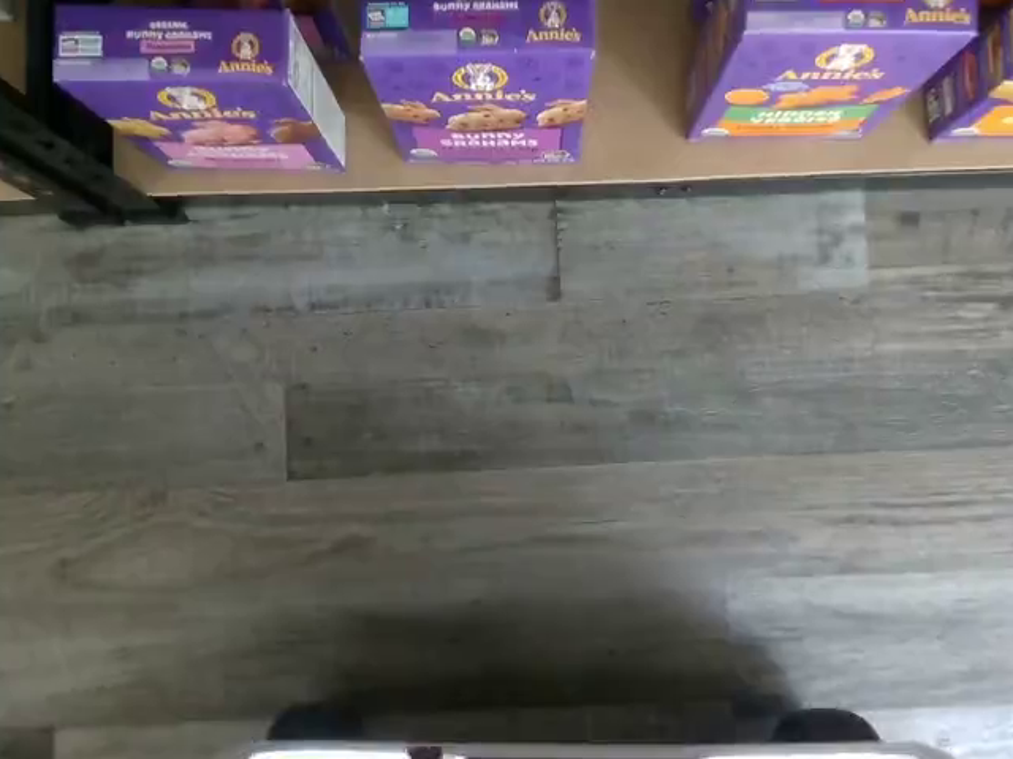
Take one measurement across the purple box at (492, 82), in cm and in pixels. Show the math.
Actual size ≈ 13.5 cm
Opposite edges: (372, 82), (589, 82)
Size in the image = 589 − 372 = 217 px
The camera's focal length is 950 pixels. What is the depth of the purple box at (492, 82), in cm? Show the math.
Depth = focal length × actual size / size in the image = 950 × 13.5 / 217 = 59.1 cm
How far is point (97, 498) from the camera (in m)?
0.812
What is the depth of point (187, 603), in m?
0.803
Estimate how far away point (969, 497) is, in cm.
79.9
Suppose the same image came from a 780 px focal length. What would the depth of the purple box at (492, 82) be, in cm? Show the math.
Depth = focal length × actual size / size in the image = 780 × 13.5 / 217 = 48.5 cm
